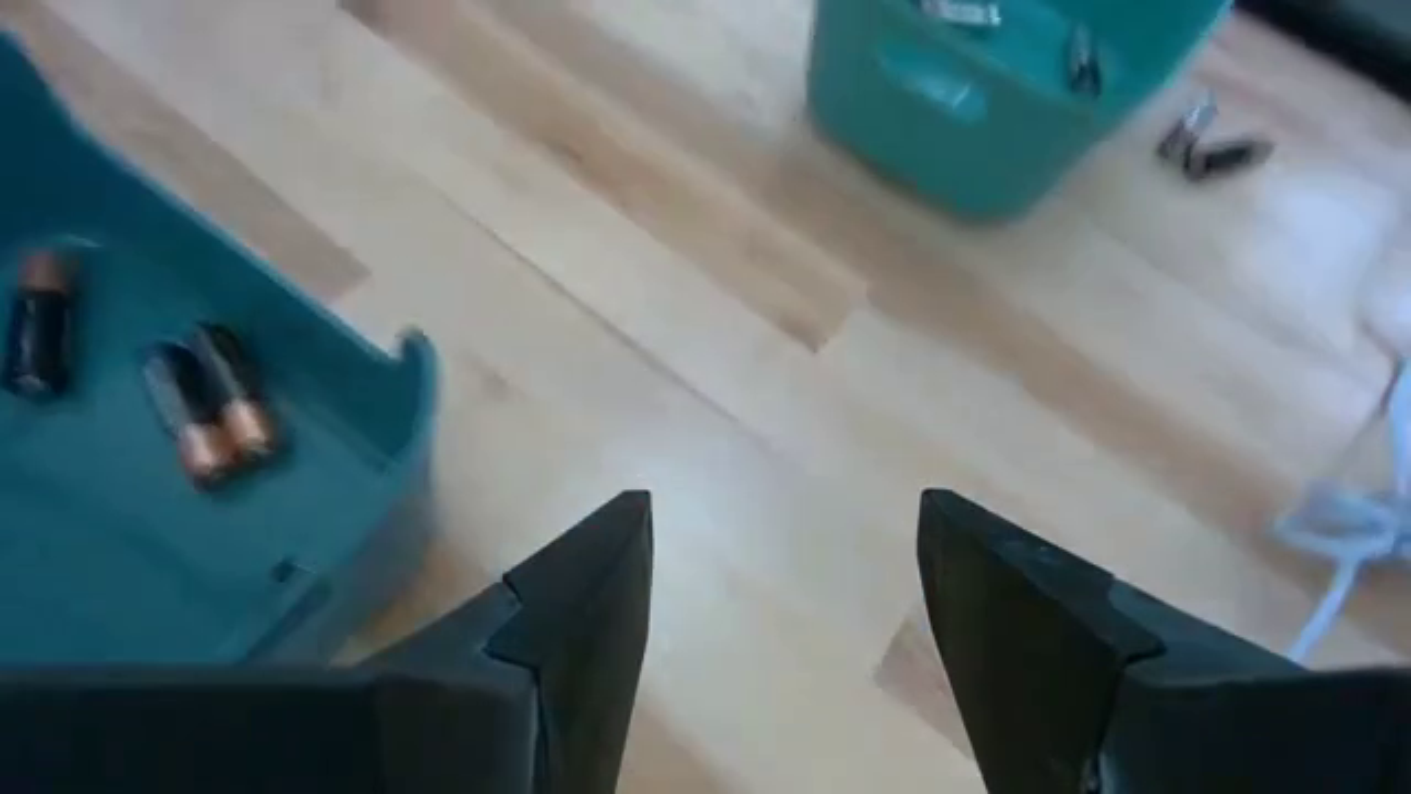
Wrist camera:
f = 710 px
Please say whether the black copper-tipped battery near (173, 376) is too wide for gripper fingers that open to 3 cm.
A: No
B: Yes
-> A
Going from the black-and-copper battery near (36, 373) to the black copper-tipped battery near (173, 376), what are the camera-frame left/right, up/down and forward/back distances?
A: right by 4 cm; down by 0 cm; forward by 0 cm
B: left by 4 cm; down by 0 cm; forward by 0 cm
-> A
